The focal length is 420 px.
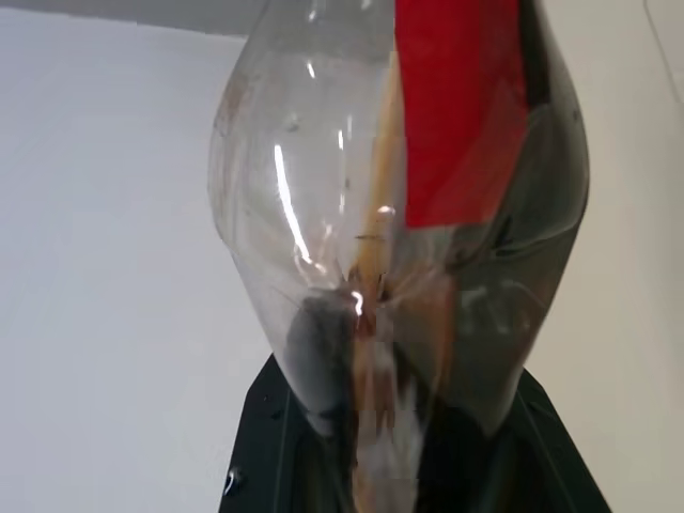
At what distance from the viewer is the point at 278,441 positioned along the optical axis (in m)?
0.061

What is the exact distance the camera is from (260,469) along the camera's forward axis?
0.057 meters

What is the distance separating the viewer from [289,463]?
5.8 centimetres

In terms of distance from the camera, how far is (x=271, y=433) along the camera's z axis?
6.3 centimetres

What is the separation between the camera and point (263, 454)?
2.32 inches

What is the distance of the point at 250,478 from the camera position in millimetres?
56

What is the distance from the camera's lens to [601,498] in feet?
0.193

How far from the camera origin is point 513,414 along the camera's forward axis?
0.069 metres

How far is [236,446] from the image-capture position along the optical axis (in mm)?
60
